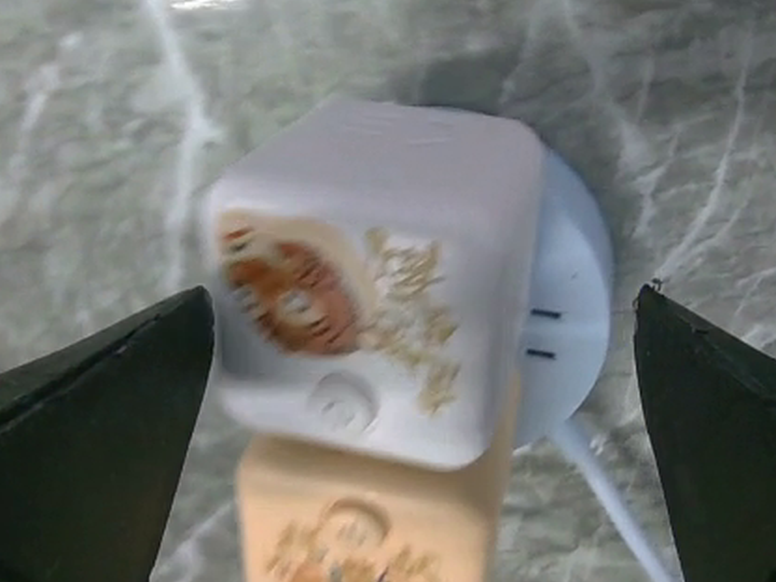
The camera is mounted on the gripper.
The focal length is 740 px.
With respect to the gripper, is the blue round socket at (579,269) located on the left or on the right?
right

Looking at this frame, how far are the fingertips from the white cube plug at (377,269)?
2.6 centimeters

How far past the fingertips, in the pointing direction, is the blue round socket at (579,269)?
2.7 centimeters

